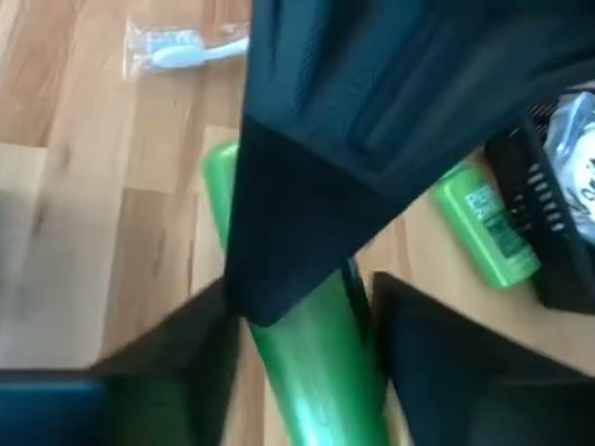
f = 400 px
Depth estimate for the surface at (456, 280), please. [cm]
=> 27.9 centimetres
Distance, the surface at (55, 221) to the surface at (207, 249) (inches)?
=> 3.3 inches
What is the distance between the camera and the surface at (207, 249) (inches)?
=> 9.2 inches
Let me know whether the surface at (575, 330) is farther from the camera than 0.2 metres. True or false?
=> true
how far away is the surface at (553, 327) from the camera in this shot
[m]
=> 0.292 metres
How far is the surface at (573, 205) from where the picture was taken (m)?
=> 0.277 metres
